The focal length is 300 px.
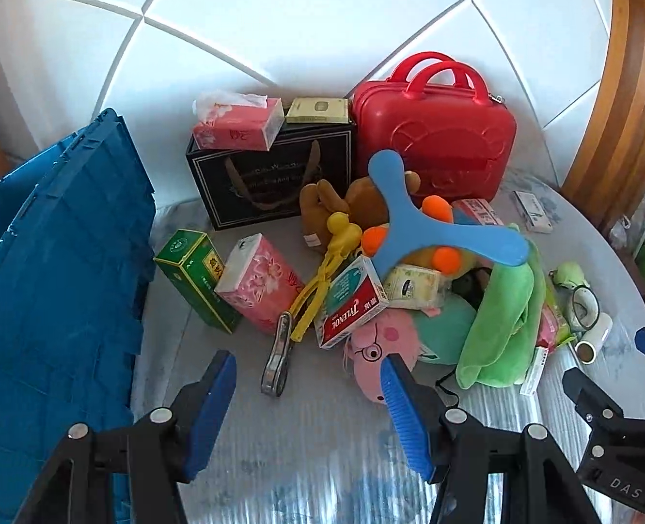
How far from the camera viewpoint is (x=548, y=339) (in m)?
0.326

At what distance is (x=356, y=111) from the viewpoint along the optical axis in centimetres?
44.2

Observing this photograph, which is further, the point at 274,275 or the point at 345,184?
the point at 345,184

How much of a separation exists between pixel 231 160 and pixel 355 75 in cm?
29.1

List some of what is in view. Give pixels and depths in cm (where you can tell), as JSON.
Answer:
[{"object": "green box", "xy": [196, 278], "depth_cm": 32.9}, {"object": "striped cloth", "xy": [307, 486], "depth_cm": 28.8}, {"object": "metal clip", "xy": [276, 360], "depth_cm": 35.9}, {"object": "pink tissue pack", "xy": [258, 283], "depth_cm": 35.4}, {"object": "blue boomerang", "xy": [428, 224], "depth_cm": 34.6}, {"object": "blue container", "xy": [40, 316]}]

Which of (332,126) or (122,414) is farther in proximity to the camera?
(332,126)

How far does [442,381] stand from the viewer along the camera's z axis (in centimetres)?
35.6

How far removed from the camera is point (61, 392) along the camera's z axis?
175 millimetres

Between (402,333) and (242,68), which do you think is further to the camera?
(242,68)

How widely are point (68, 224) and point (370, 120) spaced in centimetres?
42.7

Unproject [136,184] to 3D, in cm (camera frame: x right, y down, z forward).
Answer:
(-28.7, -12.6, 39.0)

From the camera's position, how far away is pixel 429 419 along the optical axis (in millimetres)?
74

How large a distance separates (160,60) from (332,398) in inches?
23.88

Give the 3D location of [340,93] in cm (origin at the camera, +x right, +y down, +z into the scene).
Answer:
(3.9, -32.7, 51.3)

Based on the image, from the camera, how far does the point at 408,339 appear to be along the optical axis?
33.6cm

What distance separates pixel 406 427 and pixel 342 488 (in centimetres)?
30.1

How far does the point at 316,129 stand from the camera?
1.438 feet

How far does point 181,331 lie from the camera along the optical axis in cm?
42.7
